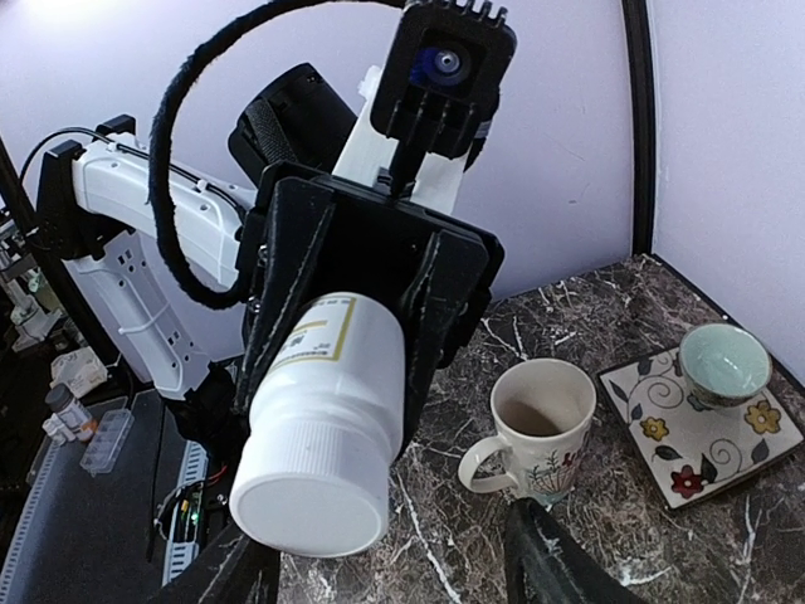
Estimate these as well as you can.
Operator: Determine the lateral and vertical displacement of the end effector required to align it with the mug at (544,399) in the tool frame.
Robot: Right by 14.4 cm; down by 16.2 cm
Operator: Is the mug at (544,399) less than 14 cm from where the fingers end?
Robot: No
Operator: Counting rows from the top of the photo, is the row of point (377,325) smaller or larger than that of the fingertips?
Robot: Smaller
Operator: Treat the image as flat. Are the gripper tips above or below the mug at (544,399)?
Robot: Below
